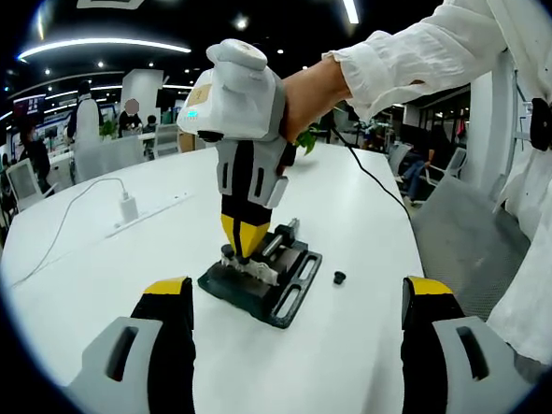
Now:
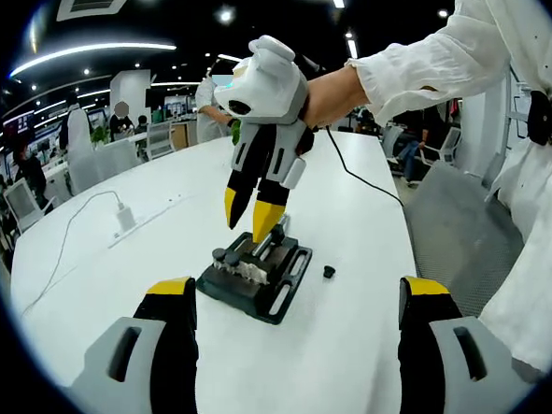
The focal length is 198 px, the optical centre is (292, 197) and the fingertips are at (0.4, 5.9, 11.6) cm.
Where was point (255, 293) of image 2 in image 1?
[264, 294]
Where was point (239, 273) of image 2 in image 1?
[248, 272]
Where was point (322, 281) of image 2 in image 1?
[332, 287]
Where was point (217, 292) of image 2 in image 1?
[221, 291]
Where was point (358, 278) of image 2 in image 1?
[367, 284]
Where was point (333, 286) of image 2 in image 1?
[343, 292]
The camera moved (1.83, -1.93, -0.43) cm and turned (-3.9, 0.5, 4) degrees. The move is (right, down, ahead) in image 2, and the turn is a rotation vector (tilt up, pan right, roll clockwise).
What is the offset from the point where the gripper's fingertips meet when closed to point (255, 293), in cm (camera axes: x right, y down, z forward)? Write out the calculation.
Same point in image 1: (264, 294)
Lens distortion: too large to triangulate
Depth by eye ≈ 21.0 cm
Right of the camera ≈ -4.4 cm
Down from the camera ≈ 11.3 cm
From the fingertips = (right, down, depth) − fingertips = (-4.4, 11.3, 21.0) − (0.4, 5.9, 11.6) = (-4.8, 5.4, 9.4) cm
Between the fingers? no
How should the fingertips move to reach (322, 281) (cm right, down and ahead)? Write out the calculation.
Same point in image 1: (332, 287)
Lens distortion: small
Without the rotation = (332, 287) rotated by (3.9, -0.5, -4) degrees = (335, 268)
Parallax in x = 335 − 322 = 13 px
Pixels from centre = 335 − 292 = 43 px
Depth = (focal length × move right − pixels from centre × move ahead) / parallax = (198 × 1.83 − 43 × (-0.43)) / 13 = (362.34 − (-18.49)) / 13 = 380.83 / 13 = 29.3 cm
Right of the camera ≈ 4.7 cm
Down from the camera ≈ 13.3 cm
From the fingertips = (right, down, depth) − fingertips = (4.7, 13.3, 29.3) − (0.4, 5.9, 11.6) = (4.3, 7.4, 17.7) cm
Between the fingers? no
